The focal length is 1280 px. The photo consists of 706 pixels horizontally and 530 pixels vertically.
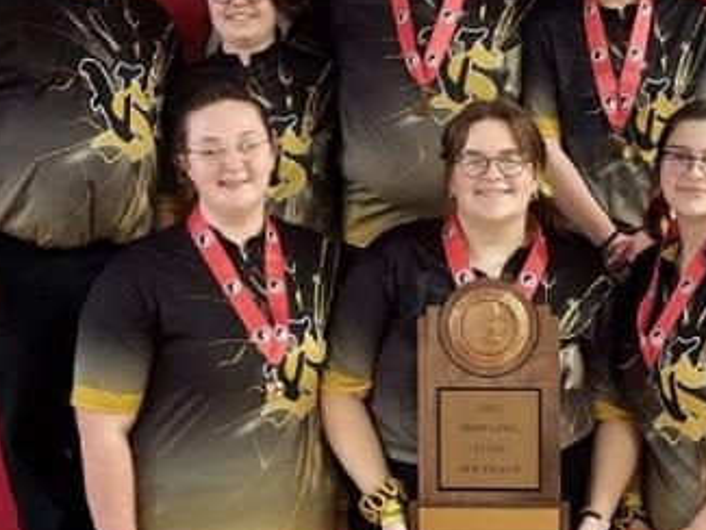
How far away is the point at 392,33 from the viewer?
2.65 meters

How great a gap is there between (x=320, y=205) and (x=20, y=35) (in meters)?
0.73

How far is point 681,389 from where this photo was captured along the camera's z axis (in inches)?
87.7

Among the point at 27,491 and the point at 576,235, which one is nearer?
the point at 576,235

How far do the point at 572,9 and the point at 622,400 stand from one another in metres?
0.83

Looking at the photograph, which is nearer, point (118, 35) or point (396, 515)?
point (396, 515)

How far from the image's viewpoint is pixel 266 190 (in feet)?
7.67

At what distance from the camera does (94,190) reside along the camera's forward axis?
2.71m

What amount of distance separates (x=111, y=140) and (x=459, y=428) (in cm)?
101

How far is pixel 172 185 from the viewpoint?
9.10 ft

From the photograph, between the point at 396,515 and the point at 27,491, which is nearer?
the point at 396,515

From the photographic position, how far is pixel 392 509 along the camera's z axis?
2.28 meters

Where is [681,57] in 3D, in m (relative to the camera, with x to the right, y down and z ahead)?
(0.67, -0.42, 2.57)

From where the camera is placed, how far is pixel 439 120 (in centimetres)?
262

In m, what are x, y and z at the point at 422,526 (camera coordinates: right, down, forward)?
(0.12, 0.45, 2.24)

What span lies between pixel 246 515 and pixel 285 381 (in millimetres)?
253

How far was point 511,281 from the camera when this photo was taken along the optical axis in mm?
2236

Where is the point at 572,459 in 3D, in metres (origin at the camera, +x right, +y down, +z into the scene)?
(0.40, 0.36, 2.35)

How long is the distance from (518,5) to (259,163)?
30.0 inches

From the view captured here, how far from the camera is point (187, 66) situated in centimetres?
279

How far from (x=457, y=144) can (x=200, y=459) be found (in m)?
0.74
